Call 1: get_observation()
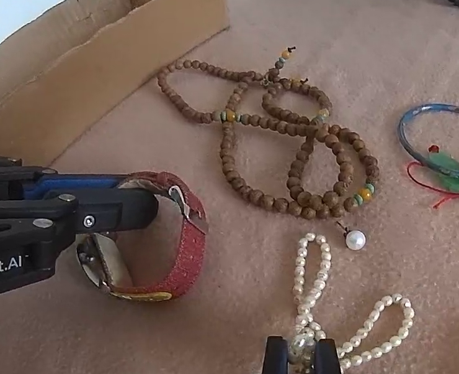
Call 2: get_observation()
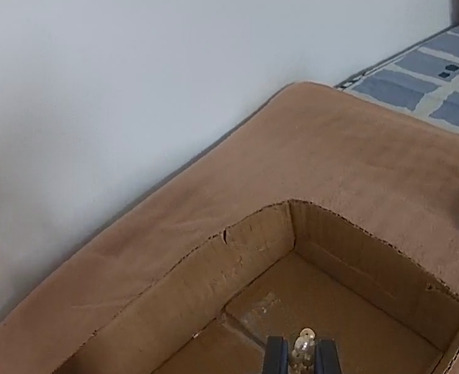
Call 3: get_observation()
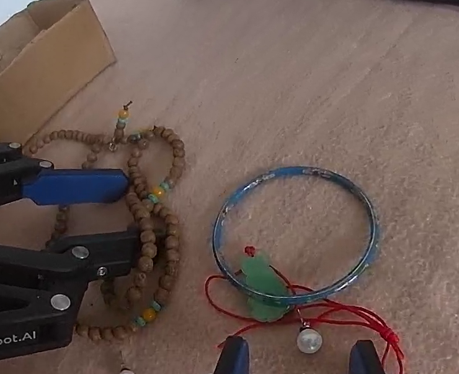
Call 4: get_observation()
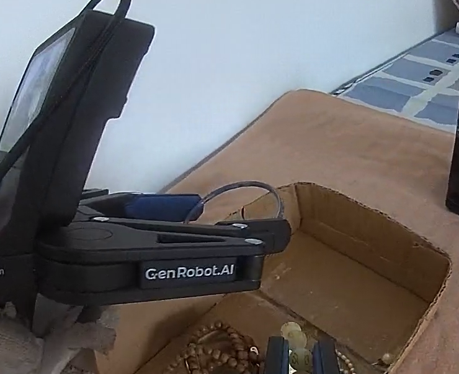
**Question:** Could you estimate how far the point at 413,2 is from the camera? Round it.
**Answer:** 79 centimeters

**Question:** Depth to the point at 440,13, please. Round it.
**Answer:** 91 centimeters

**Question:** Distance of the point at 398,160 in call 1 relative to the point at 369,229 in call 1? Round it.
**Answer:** 5 centimeters

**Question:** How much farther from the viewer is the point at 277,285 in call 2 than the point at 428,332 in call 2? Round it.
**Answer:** 7 centimeters

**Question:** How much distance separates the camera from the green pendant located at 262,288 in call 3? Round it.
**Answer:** 14 centimeters

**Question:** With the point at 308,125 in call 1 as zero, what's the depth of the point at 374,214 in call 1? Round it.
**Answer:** -5 centimeters

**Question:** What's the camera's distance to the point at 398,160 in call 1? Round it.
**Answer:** 18 centimeters

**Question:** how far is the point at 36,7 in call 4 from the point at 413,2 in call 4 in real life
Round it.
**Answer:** 84 centimeters

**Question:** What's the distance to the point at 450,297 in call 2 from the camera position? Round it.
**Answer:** 19 centimeters

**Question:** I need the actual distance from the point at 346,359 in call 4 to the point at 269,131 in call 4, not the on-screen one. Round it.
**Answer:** 35 centimeters

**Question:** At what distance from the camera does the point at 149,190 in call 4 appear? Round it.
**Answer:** 49 centimeters

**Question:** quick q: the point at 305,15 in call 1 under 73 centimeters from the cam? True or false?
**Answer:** true

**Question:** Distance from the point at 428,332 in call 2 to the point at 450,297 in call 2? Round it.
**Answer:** 5 centimeters

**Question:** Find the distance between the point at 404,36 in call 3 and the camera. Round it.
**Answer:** 23 centimeters

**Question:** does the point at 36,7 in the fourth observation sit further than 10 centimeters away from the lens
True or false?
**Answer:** true

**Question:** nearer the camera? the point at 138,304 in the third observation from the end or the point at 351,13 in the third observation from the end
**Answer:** the point at 138,304 in the third observation from the end

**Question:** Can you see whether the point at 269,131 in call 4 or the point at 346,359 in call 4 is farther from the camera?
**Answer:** the point at 269,131 in call 4

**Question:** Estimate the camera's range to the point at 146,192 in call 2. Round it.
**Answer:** 45 centimeters

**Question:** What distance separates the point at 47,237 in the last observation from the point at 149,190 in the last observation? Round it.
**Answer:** 37 centimeters

